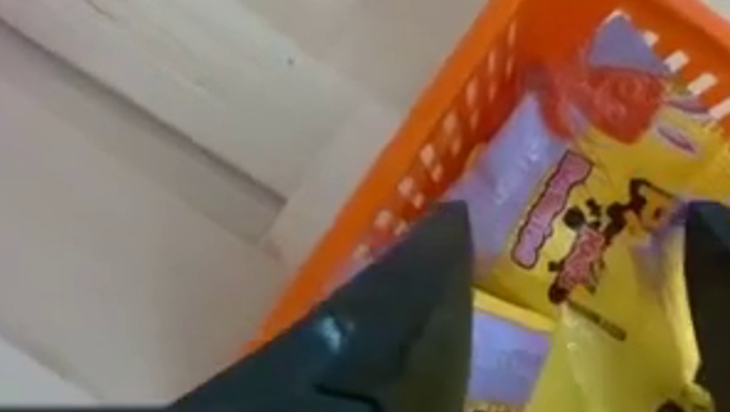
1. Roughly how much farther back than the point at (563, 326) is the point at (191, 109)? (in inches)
1.8
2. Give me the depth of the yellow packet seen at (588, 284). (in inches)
5.7
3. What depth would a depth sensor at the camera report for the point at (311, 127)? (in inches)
7.5
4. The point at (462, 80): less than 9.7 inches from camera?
yes
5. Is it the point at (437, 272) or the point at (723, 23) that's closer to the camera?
point at (437, 272)
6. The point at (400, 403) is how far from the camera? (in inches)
2.6
